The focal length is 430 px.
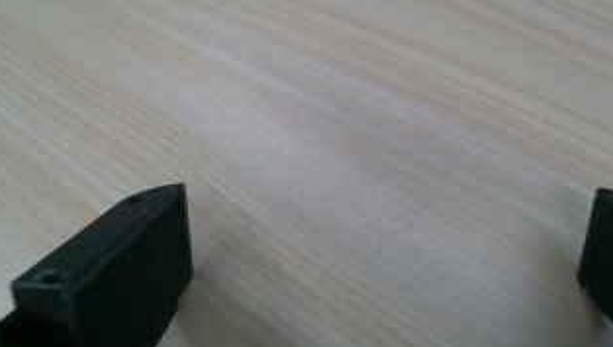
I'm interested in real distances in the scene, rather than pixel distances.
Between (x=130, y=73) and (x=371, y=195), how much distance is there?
0.269ft

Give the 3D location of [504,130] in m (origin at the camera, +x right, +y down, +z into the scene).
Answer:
(0.055, -0.012, 0.115)

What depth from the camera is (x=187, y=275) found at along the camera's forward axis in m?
0.10

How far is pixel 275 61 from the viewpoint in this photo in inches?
5.15

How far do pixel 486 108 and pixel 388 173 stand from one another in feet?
0.12

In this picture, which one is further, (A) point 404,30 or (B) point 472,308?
(A) point 404,30

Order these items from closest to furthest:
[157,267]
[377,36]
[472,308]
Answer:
[157,267] < [472,308] < [377,36]

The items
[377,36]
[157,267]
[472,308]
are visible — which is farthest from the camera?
[377,36]

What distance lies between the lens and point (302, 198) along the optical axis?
0.361 ft

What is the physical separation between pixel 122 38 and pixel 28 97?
0.03 metres

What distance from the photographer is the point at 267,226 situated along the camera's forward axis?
10.8cm

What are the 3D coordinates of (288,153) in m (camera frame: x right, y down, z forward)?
(-0.004, -0.005, 0.116)

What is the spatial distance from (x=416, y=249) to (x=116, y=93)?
0.317ft

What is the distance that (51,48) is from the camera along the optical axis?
0.14 meters

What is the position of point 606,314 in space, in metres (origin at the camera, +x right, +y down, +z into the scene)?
(0.062, 0.029, 0.083)

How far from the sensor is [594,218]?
77mm

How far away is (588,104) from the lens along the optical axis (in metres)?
0.12

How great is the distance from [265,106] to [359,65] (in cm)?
3.1

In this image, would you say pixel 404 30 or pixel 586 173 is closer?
pixel 586 173

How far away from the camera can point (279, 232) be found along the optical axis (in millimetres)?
107

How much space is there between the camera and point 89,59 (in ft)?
0.45

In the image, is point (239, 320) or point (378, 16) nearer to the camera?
point (239, 320)

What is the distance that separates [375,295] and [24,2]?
0.15m
